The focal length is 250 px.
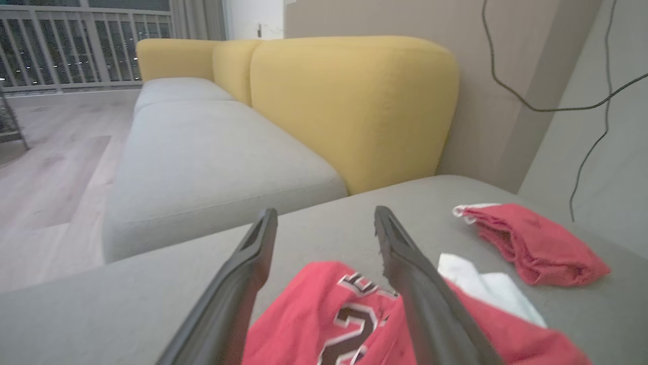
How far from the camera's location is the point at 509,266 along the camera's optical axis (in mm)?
342

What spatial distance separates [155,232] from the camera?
0.466 meters

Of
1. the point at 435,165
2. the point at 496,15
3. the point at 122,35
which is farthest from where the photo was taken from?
the point at 122,35

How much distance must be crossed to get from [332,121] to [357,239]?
0.474 m

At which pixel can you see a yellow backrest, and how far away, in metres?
[354, 101], 0.650 metres

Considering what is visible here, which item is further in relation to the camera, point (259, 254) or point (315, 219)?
point (315, 219)

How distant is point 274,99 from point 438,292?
1188mm

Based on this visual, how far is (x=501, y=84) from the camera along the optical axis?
0.600 meters

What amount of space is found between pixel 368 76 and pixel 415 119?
162mm

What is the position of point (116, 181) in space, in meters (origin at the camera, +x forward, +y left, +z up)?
(0.571, 0.494, 0.027)

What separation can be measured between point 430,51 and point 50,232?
141.0cm

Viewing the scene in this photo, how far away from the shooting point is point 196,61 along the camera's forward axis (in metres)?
2.273

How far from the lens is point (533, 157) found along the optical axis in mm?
755

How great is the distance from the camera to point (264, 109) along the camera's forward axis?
4.188 ft

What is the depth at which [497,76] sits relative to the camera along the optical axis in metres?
0.622

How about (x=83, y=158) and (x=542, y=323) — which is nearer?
(x=542, y=323)

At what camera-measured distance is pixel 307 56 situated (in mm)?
843

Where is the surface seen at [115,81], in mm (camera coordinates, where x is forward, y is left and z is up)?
(2890, 2546, 1354)
